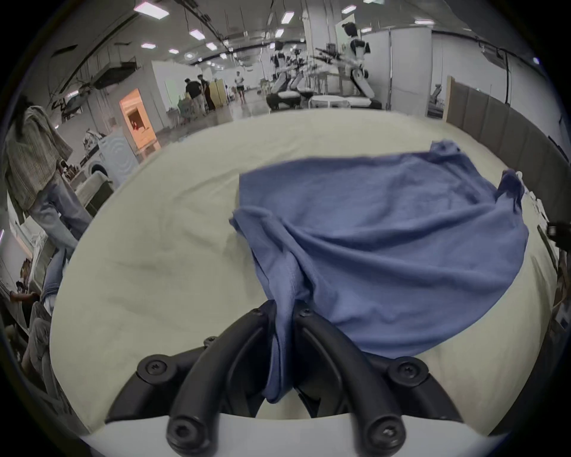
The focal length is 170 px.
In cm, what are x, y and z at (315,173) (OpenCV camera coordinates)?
(5.1, -9.3, 26.9)

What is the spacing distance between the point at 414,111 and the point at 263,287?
332.9 centimetres

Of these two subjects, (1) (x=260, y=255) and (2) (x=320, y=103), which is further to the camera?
(2) (x=320, y=103)

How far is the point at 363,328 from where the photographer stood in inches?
4.56

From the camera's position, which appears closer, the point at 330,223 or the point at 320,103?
the point at 330,223

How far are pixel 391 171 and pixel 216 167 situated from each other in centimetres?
37.0

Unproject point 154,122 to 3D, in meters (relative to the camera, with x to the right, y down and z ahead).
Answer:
(-5.050, -4.112, 4.304)

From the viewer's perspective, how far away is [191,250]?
0.684 feet

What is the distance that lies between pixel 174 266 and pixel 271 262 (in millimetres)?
144

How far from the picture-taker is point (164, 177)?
40.9cm

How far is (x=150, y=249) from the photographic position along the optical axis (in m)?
0.222

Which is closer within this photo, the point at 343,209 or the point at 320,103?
the point at 343,209

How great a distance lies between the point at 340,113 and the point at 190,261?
2.600 ft

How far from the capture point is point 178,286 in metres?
0.174

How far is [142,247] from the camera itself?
9.01 inches

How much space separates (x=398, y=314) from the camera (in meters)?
0.117

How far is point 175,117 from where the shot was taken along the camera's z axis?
4505 millimetres

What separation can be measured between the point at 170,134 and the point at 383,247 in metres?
6.689

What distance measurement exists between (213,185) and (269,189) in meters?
0.139

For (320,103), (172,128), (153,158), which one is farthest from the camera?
(172,128)

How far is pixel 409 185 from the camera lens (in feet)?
0.735

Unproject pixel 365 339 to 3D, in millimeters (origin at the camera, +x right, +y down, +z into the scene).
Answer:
(65, 90, 109)

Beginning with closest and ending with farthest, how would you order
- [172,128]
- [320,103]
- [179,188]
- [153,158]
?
[179,188], [153,158], [320,103], [172,128]
